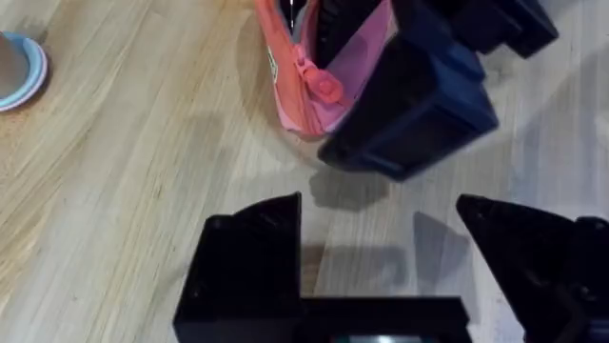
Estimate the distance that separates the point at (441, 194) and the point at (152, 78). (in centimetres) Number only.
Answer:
28
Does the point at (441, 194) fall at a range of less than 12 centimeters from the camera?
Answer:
No
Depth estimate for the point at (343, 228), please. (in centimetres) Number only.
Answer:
28
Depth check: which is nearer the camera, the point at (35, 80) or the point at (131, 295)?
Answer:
point at (131, 295)
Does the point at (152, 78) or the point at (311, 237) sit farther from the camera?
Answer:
point at (152, 78)
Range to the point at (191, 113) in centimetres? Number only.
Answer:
31
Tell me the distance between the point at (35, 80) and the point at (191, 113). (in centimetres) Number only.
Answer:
14
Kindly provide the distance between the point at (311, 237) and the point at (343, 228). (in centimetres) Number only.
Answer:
3
